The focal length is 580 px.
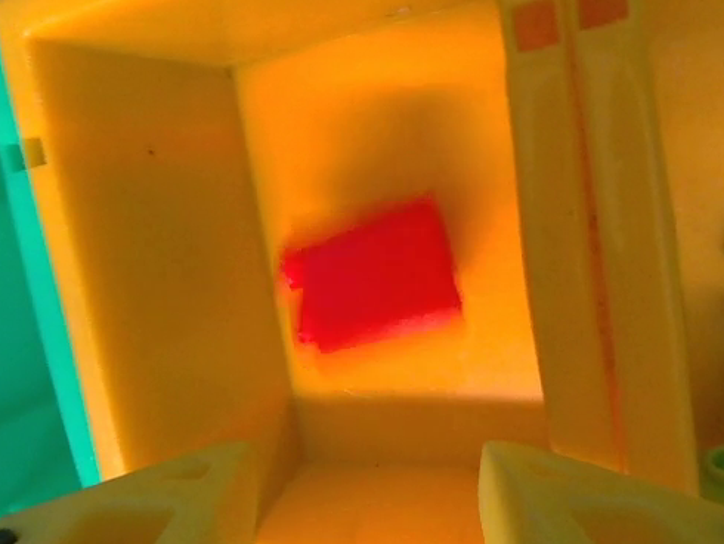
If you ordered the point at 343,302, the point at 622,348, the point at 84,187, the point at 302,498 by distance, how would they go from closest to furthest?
the point at 622,348, the point at 84,187, the point at 343,302, the point at 302,498

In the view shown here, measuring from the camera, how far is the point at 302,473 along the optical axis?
207 mm

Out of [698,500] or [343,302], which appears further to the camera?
[343,302]

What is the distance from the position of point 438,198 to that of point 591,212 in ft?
0.285

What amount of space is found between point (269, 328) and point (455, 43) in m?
0.109

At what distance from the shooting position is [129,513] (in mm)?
71

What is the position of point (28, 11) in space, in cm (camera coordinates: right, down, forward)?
(-7.3, -5.7, 12.3)

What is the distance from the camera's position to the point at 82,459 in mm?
150

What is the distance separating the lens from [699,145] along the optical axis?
14.3 centimetres

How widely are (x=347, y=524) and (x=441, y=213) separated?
98 mm

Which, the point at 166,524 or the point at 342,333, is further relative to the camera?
the point at 342,333

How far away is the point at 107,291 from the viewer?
0.139 metres

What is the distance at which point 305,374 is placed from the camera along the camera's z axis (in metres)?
0.207

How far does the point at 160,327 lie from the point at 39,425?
13.5cm

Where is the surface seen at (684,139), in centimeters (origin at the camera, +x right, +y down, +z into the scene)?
(8.1, -3.3, 14.4)

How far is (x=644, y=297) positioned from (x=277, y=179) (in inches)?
5.22

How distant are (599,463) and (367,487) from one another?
0.364ft

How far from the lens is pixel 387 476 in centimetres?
19.6

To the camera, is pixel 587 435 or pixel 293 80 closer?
pixel 587 435

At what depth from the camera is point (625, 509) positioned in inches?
2.79

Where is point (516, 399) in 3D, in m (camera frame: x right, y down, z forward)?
(0.047, 0.039, 0.178)

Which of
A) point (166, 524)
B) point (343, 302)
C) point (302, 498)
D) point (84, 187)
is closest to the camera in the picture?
point (166, 524)

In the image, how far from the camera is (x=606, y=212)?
0.086m
